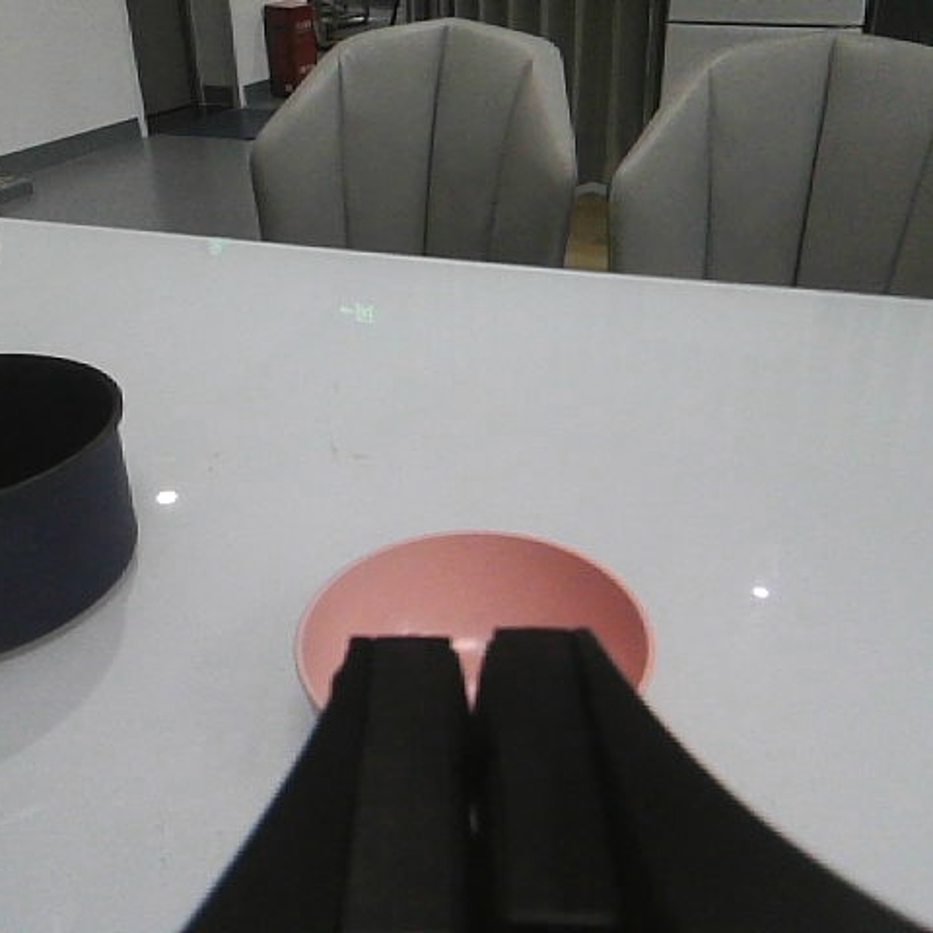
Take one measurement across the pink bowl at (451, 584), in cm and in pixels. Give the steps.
Physical size ≈ 13.8 cm
Edge pixels: (300, 624), (638, 606)
Size in the image = sqrt((638 - 300)^2 + (624 - 606)^2) = 338 px
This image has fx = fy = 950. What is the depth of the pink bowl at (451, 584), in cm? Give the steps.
Distance = focal length * physical size / size in the image = 950 * 13.8 / 338 = 38.8 cm
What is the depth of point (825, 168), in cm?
122.6
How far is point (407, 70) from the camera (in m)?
1.394
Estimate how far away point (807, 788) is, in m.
0.371
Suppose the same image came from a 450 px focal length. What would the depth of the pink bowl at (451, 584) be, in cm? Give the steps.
Distance = focal length * physical size / size in the image = 450 * 13.8 / 338 = 18.4 cm
